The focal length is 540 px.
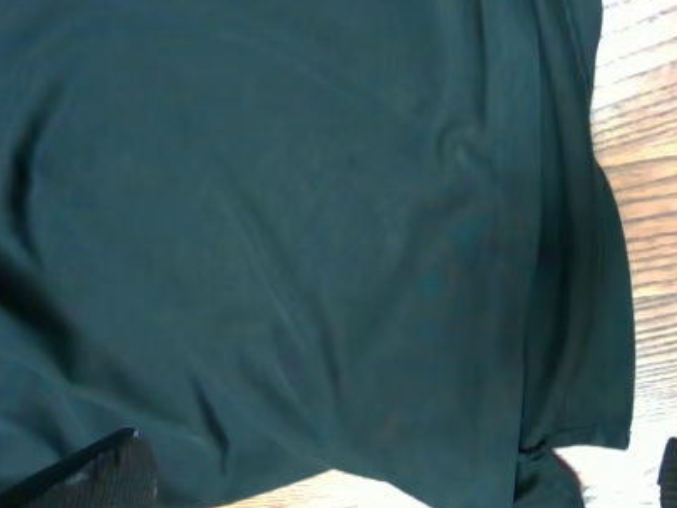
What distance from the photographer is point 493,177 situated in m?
0.259

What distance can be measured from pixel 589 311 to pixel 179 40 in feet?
0.831

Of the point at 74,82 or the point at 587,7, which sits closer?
the point at 587,7

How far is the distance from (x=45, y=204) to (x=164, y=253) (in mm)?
82

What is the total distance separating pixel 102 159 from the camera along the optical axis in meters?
0.329

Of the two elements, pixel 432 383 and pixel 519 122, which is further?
pixel 432 383

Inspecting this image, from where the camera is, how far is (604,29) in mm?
229

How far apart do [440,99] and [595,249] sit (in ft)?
0.345

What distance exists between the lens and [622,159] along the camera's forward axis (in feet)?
0.783

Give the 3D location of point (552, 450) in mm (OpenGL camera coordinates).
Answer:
(118, -108, -284)

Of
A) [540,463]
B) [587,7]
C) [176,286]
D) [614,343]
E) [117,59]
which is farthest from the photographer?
[176,286]

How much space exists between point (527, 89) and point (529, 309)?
0.108 meters

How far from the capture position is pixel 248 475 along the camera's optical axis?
0.352m

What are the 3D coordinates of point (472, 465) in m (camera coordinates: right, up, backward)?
(0.075, -0.118, -0.294)

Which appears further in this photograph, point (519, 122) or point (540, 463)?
point (540, 463)

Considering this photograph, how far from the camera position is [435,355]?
290mm

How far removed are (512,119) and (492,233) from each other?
5.6cm

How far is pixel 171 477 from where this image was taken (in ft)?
1.212

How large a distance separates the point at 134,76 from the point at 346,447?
0.241m

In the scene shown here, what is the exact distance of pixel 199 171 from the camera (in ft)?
1.021

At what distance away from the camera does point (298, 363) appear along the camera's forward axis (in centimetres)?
32.0

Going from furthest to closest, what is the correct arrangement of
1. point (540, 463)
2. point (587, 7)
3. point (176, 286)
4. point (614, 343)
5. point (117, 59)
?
point (176, 286) → point (117, 59) → point (540, 463) → point (614, 343) → point (587, 7)

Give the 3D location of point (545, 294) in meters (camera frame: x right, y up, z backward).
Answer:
(0.105, -0.021, -0.263)
